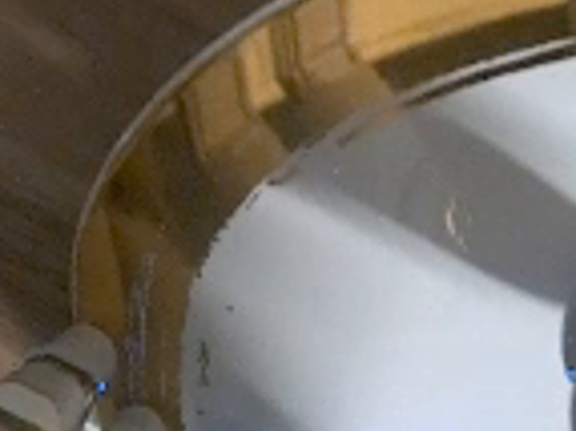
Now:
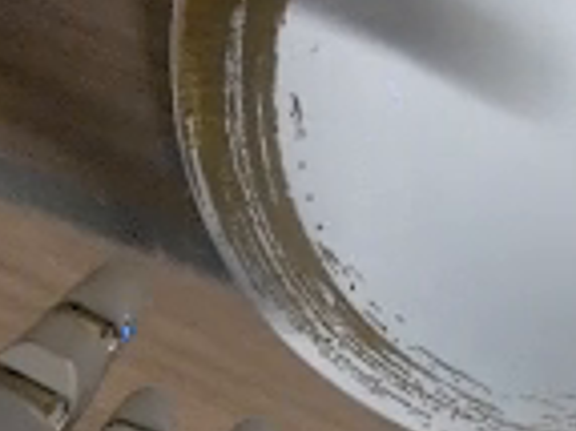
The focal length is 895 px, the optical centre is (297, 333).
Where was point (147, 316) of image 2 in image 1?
out of view
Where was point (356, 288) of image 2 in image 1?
out of view
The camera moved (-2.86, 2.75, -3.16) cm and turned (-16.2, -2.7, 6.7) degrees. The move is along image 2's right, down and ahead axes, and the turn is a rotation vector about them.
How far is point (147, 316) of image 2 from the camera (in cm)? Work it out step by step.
Same point in image 1: out of view, so can't triangulate
Depth by eye ≈ 28.5 cm
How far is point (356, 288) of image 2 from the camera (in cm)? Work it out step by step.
Same point in image 1: out of view, so can't triangulate
Depth by eye ≈ 25.6 cm
